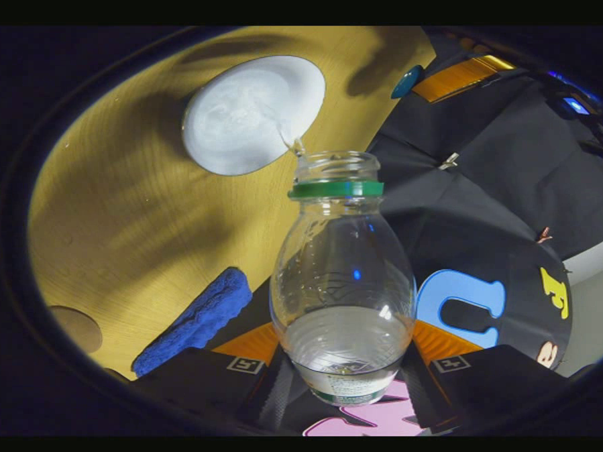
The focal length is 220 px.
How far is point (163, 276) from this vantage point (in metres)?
0.231

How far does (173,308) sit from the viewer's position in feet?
0.944

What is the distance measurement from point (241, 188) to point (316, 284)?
0.222 m

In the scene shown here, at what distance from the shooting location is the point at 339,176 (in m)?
0.077

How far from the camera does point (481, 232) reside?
17.57 inches

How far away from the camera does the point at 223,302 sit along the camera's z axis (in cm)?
38.1

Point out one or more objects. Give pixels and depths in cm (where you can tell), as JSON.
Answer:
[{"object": "bottle", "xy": [341, 284], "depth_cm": 7.4}, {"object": "teacup", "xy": [251, 114]}]

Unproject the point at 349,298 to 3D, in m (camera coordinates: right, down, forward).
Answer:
(0.017, 0.030, 0.072)

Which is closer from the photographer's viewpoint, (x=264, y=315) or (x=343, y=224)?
(x=343, y=224)

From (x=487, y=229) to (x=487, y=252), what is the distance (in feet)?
0.268

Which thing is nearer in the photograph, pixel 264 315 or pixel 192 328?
pixel 192 328

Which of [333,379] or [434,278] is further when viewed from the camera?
[434,278]

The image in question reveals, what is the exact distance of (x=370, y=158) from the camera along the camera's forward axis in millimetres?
78

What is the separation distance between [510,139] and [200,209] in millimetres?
1016

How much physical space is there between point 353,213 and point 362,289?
0.106 feet

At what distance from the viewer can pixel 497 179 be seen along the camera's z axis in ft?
1.578

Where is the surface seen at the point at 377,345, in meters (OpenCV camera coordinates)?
(0.029, 0.056, 0.072)

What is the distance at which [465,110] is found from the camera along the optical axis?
2.023 feet
